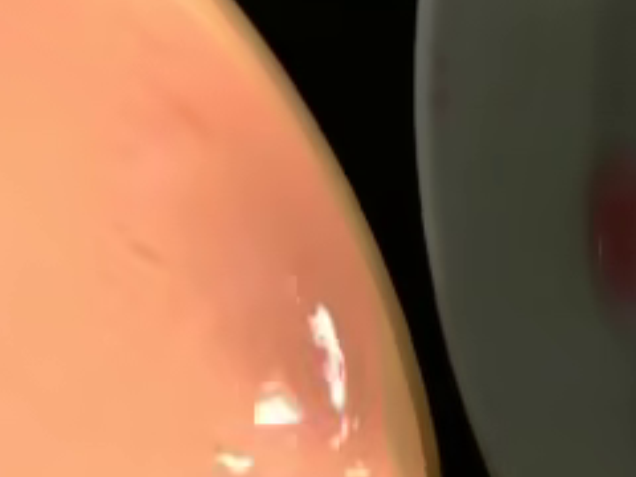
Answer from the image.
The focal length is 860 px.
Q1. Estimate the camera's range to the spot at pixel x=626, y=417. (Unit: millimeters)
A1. Approx. 91 millimeters.

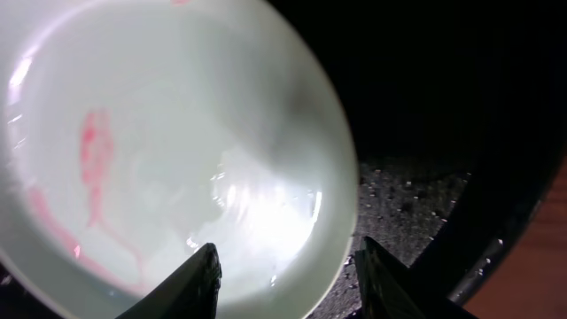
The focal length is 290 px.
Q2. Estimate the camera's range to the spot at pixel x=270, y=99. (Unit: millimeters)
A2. Approx. 123 millimeters.

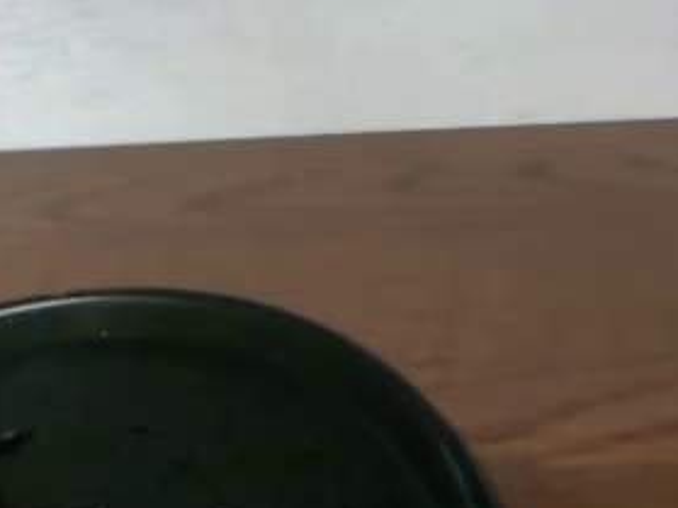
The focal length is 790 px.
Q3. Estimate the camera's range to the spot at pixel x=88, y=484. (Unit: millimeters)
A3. Approx. 319 millimeters.

